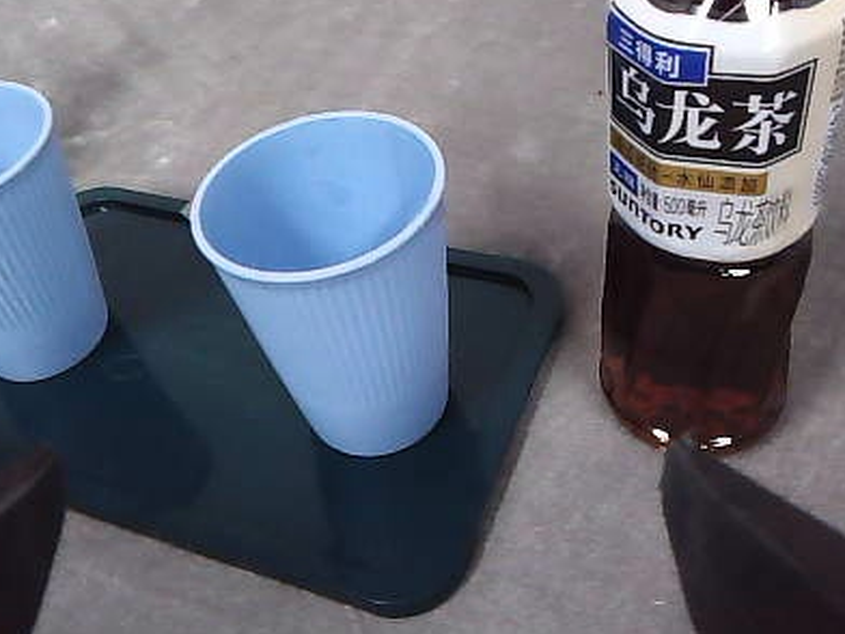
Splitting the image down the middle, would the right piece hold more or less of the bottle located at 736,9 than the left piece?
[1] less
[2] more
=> [2] more
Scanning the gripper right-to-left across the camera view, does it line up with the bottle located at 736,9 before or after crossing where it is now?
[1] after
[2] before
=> [2] before
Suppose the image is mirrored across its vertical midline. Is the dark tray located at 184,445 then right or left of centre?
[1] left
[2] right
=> [2] right
